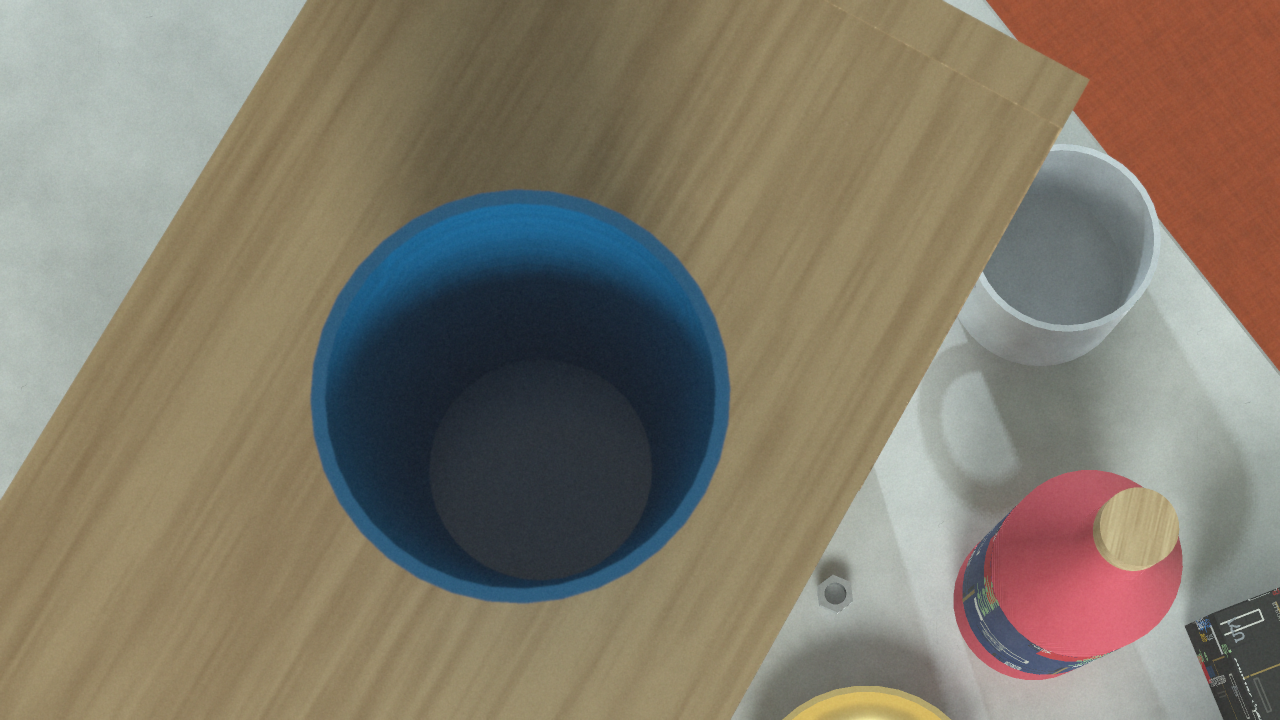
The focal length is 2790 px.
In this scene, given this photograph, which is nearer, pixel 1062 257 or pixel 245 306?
pixel 245 306

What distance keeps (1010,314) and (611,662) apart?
2.121 feet

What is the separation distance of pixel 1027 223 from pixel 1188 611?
0.674 feet

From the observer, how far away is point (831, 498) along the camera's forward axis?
0.676m

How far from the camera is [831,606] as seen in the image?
1340mm

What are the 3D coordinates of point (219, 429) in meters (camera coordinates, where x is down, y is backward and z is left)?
(0.017, -0.680, 0.103)

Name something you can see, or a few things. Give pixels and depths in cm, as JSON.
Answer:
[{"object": "bottle", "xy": [1069, 575], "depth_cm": 112.2}, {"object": "mug", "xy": [1066, 261], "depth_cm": 137.5}]

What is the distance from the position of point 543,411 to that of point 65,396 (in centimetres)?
11.7

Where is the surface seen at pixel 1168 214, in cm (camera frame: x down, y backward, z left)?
(-12.0, -230.3, -43.7)

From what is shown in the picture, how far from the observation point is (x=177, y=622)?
26.43 inches

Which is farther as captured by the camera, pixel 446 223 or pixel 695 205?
pixel 695 205

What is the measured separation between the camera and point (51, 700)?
2.192ft

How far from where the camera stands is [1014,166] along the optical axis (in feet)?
2.267

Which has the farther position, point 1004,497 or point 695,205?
point 1004,497

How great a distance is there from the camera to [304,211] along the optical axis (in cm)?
69.0

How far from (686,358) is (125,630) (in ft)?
0.547

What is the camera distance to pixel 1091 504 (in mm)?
1125

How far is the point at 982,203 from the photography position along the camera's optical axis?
0.689m
